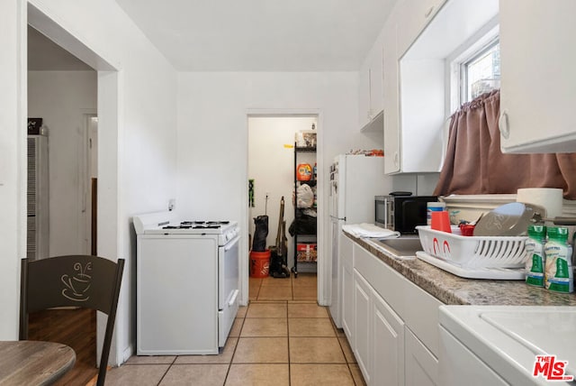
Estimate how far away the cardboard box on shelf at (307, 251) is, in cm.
452.3
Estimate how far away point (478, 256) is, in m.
1.071
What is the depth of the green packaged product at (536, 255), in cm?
98.0
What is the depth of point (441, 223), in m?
1.407
